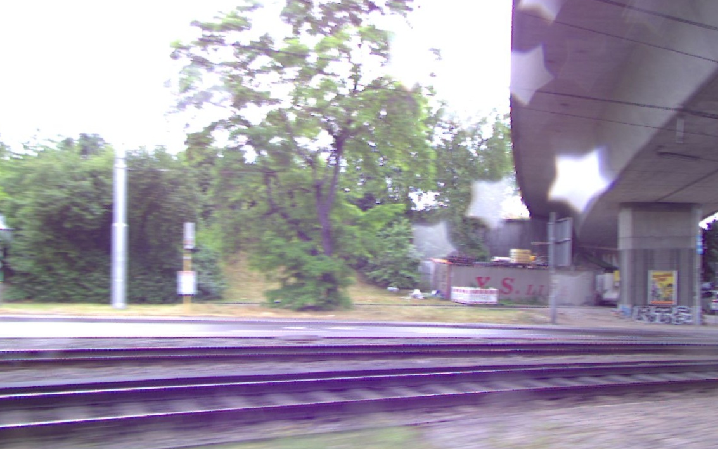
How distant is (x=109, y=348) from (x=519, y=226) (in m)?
57.3

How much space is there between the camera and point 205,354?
11.0 m

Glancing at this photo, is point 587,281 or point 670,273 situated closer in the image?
point 670,273

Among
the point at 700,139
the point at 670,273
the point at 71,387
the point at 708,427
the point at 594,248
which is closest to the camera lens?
the point at 708,427

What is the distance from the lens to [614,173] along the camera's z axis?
29742 mm

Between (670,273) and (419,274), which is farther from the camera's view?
(419,274)

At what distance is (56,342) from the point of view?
38.6 ft

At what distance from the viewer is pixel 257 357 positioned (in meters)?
11.0

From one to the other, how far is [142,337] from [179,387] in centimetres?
554

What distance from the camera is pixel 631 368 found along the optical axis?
459 inches

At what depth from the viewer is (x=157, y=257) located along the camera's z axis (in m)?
35.5

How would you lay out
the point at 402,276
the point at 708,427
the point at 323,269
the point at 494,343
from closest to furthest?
1. the point at 708,427
2. the point at 494,343
3. the point at 323,269
4. the point at 402,276

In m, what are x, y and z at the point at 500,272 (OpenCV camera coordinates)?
(10.32, 3.45, 46.49)

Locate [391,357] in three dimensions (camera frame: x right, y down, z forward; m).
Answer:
(0.59, 2.37, 11.48)

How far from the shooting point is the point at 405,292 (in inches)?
1775

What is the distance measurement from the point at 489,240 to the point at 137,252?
124 ft

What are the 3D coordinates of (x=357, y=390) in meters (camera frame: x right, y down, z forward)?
(-0.03, 2.23, 8.55)

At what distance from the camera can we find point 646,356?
13053mm

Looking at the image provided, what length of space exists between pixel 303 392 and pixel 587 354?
6.88 meters

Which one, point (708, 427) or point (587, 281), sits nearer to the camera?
point (708, 427)

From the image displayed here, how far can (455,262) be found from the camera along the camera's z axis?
4532cm

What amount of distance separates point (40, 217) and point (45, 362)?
2695 cm

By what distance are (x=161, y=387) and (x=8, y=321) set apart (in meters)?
10.8
